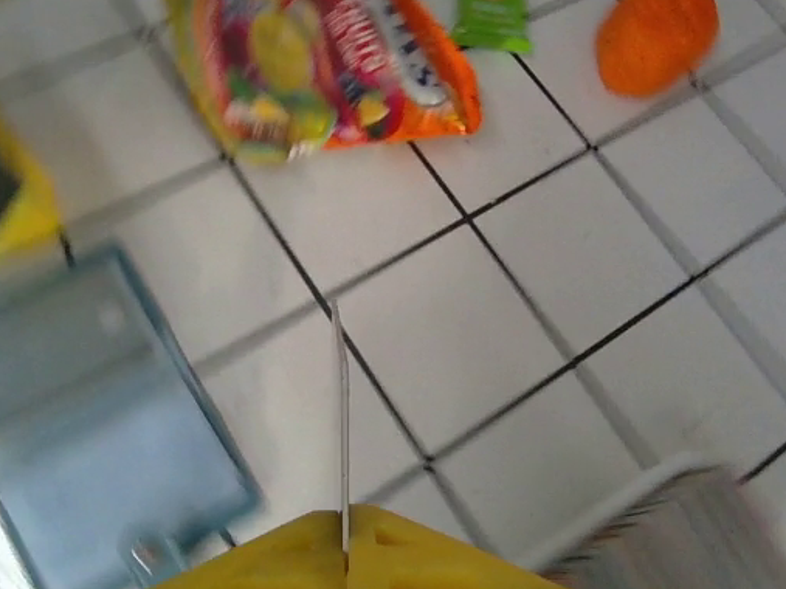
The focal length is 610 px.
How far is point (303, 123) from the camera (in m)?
0.315
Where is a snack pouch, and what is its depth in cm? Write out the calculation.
Position in the image: (304, 62)
Edges: (190, 86), (449, 38)
Span in pixels = sqrt((449 - 190)^2 + (86 - 38)^2) = 263 px
Physical span: about 15.0 cm
Depth = focal length * physical span / span in pixels = 610 * 15.0 / 263 = 34.8 cm
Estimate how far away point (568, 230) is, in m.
0.356
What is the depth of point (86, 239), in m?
0.321
